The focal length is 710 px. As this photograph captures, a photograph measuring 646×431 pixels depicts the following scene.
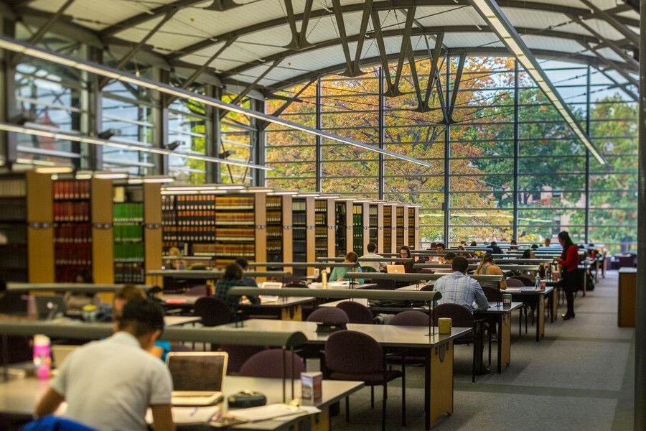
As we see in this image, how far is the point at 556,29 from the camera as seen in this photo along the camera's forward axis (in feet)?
71.1

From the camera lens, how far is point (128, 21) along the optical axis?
51.2 feet

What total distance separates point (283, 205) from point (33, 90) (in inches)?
221

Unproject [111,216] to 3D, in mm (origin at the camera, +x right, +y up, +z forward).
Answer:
(-3512, -18, 11828)

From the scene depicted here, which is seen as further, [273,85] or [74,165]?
[273,85]

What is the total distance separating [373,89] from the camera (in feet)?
77.7

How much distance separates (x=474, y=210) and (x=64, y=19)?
1597 centimetres

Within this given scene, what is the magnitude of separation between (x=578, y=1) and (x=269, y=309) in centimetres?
1377

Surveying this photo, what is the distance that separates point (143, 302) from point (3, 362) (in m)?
0.89

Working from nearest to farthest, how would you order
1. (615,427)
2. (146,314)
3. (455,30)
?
1. (146,314)
2. (615,427)
3. (455,30)

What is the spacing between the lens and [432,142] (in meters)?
24.9

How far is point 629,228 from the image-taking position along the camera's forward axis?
14.5ft

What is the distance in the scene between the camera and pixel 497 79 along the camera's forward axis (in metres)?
24.5

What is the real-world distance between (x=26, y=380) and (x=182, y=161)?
1755 centimetres

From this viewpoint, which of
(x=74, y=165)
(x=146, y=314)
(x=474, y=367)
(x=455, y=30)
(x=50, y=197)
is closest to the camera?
(x=146, y=314)

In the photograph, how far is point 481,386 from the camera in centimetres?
707

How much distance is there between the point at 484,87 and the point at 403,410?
20749 millimetres

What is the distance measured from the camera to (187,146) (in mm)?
21438

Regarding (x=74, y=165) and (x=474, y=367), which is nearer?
(x=474, y=367)

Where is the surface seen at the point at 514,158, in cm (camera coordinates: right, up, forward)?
(657, 196, 2447)

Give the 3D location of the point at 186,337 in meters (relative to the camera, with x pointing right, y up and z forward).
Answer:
(-0.66, -0.59, 3.42)

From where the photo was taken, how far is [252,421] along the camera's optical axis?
125 inches

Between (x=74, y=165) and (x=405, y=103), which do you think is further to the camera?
(x=405, y=103)
